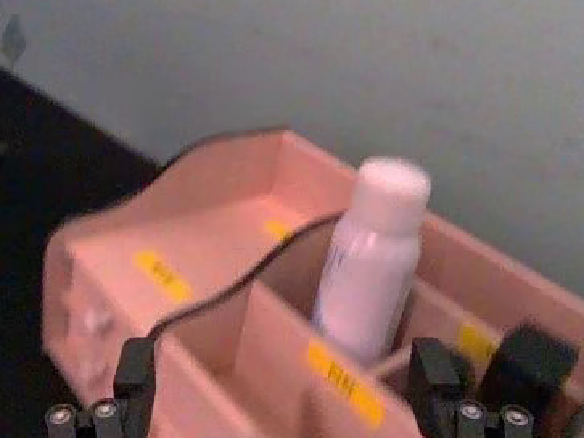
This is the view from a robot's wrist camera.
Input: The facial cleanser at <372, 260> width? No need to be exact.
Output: 42 mm
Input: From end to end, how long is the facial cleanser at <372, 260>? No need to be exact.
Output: 100 mm
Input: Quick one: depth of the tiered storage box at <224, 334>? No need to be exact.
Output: 351 mm
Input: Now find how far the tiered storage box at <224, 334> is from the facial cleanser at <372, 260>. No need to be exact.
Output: 103 mm
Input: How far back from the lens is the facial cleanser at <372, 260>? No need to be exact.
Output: 297 mm
